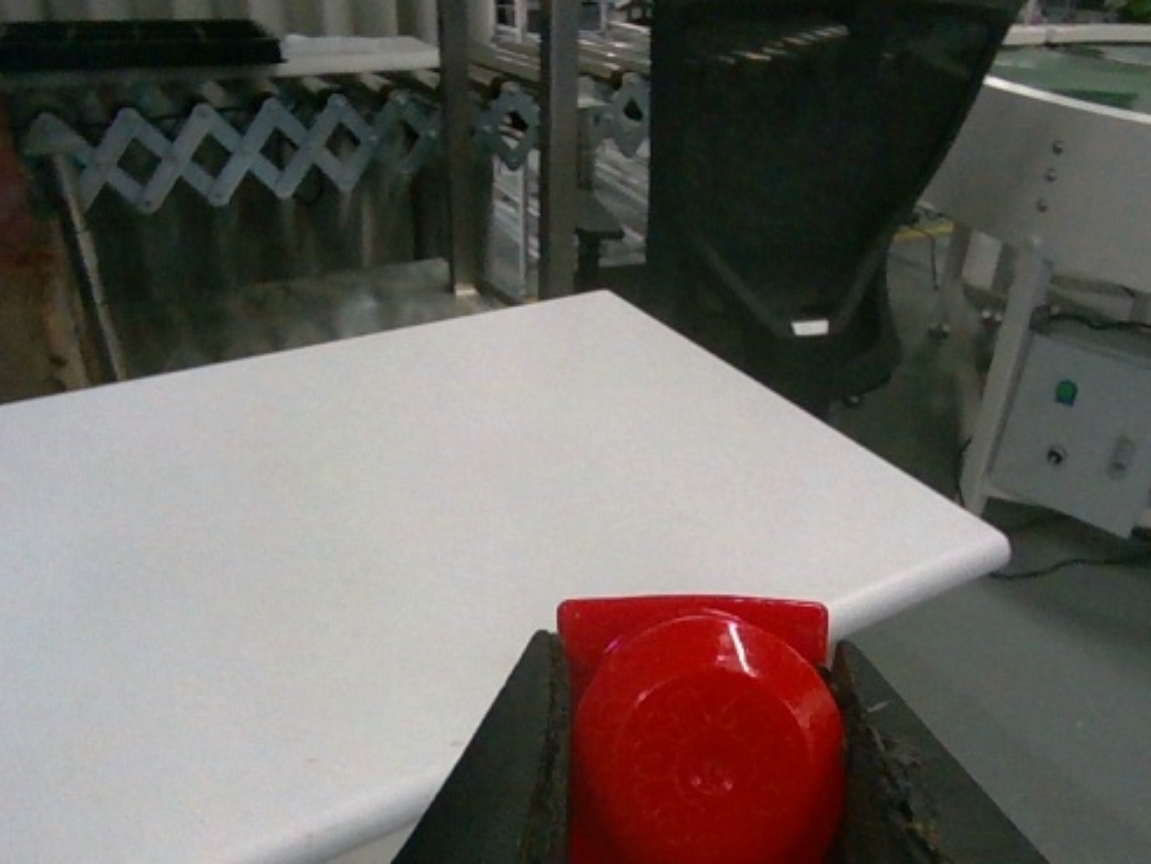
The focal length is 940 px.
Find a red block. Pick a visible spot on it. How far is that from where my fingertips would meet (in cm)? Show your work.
Where the fingertips would meet: at (681, 684), depth ≈ 10.1 cm
Red block: at (705, 790), depth ≈ 8.5 cm
Forward = object depth - fingertip depth = 8.5 - 10.1 = -1.6 cm
Right of the fingertips ≈ 0.1 cm
Down from the fingertips ≈ 0.6 cm
Total distance = sqrt(forward^2 + right^2 + down^2) = sqrt((-1.6)^2 + 0.1^2 + 0.6^2) = 1.7 cm
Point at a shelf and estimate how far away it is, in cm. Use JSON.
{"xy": [560, 76], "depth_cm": 113.8}
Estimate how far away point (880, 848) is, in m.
0.08
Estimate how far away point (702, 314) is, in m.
1.39
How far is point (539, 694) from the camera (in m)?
0.08
